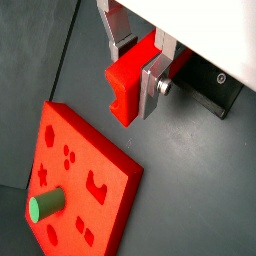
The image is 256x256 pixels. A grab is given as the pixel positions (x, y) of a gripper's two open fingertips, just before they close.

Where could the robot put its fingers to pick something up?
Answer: [[47, 183], [54, 222]]

